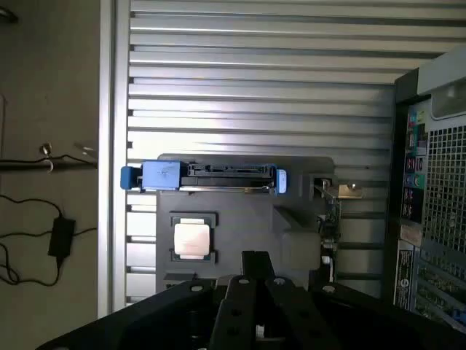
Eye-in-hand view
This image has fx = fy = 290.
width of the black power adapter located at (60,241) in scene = 96 mm
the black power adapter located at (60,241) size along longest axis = 197 mm
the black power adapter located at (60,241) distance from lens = 1229 mm
